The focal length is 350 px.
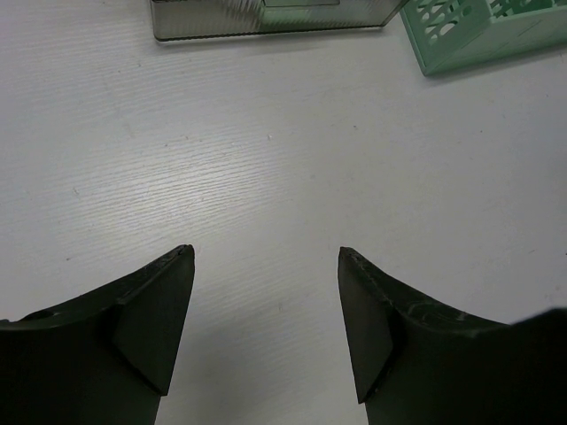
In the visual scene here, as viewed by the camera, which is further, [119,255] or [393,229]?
[393,229]

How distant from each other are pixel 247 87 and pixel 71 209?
0.598ft

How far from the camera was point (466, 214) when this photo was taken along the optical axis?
0.371 metres

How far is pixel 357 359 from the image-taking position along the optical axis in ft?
0.371

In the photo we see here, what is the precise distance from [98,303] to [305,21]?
0.325 m

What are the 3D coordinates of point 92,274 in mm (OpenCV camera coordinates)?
(-141, 45, 264)

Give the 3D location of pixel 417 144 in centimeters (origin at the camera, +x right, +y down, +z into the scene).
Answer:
(14.8, -7.5, 36.5)

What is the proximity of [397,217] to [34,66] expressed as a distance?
342mm

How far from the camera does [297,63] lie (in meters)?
0.338

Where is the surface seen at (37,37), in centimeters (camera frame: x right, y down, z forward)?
(-19.1, -14.3, 27.5)

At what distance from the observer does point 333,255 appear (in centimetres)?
32.2

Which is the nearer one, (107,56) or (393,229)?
(107,56)

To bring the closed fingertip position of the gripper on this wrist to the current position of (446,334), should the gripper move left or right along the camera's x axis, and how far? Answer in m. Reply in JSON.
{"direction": "right", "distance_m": 0.031}

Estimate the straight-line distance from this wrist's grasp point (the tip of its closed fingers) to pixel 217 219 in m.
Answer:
0.154

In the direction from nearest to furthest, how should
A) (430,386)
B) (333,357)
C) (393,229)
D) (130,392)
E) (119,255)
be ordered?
(430,386) < (130,392) < (119,255) < (333,357) < (393,229)

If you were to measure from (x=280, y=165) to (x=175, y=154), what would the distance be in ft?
0.303

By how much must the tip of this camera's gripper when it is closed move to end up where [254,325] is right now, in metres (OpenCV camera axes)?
(-0.013, 0.076, 0.144)

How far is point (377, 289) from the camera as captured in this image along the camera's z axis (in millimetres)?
95

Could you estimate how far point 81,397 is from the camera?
0.069 metres

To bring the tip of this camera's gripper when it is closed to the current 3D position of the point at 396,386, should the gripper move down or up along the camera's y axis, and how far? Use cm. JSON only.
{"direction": "down", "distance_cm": 2.1}

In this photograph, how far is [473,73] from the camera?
0.400 m

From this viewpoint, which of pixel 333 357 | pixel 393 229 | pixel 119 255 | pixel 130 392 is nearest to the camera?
pixel 130 392

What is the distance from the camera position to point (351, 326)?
0.121 meters

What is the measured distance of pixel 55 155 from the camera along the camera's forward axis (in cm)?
26.8

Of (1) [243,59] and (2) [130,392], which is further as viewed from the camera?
(1) [243,59]

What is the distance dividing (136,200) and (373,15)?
28.7 cm

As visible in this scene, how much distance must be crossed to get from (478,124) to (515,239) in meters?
0.136
